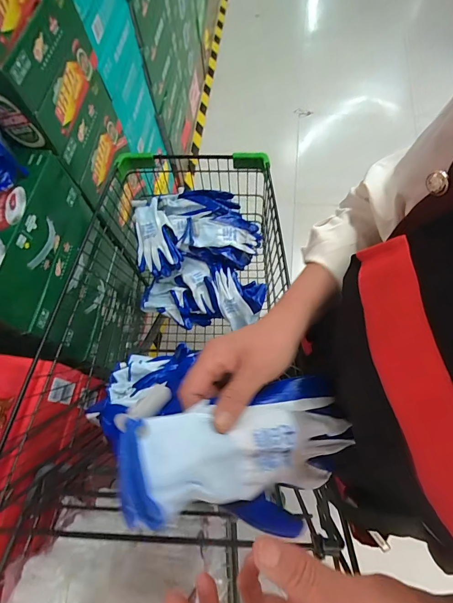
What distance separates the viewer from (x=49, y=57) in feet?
2.043

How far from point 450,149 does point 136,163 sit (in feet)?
2.375

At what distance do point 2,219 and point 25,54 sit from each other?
27.5cm

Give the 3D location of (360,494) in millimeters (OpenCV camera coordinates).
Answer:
(158, 228, 402)

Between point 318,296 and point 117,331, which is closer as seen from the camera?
point 318,296

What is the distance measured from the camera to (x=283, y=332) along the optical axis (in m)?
0.301

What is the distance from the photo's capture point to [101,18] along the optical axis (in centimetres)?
76.7

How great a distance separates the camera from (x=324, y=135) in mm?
2359

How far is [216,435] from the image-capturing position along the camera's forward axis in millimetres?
257

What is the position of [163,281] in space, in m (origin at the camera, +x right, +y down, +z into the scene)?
(-0.174, -0.055, 0.944)

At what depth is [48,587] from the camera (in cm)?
38.9

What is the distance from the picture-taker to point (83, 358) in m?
0.888

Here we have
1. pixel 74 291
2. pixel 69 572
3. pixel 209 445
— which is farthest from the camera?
pixel 74 291

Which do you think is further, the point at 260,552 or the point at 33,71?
the point at 33,71

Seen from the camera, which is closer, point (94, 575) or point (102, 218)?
point (94, 575)

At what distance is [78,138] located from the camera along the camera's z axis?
2.438ft

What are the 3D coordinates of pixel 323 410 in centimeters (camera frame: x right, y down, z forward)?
(8.8, 10.0, 31.1)

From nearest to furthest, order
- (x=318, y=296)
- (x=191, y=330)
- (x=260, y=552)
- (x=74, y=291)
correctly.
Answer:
(x=260, y=552) → (x=318, y=296) → (x=74, y=291) → (x=191, y=330)

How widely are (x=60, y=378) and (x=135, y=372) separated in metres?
0.150

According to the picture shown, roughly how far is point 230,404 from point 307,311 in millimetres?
112

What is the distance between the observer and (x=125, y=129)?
990mm

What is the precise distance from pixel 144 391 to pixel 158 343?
0.912ft

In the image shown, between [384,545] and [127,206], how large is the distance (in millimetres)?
853
